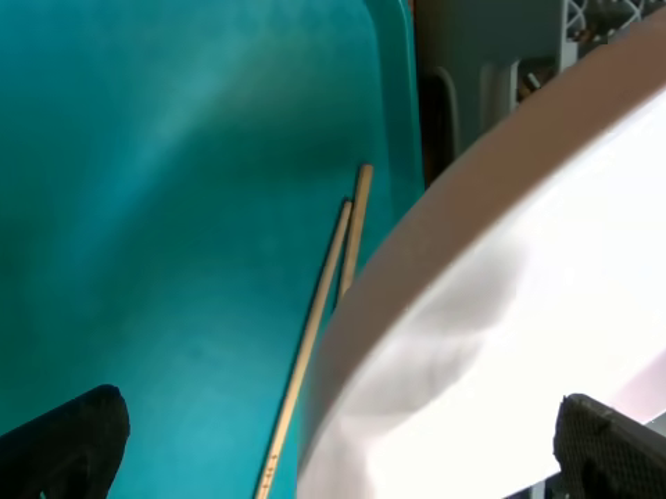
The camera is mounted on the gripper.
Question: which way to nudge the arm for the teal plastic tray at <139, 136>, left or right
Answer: Going by the photo, left.

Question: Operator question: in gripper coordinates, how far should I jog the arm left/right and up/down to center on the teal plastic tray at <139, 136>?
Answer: Move 4.0 in to the left and 1.0 in up.

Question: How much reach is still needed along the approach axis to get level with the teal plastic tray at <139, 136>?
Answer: Roughly 6.1 in ahead of the tips.

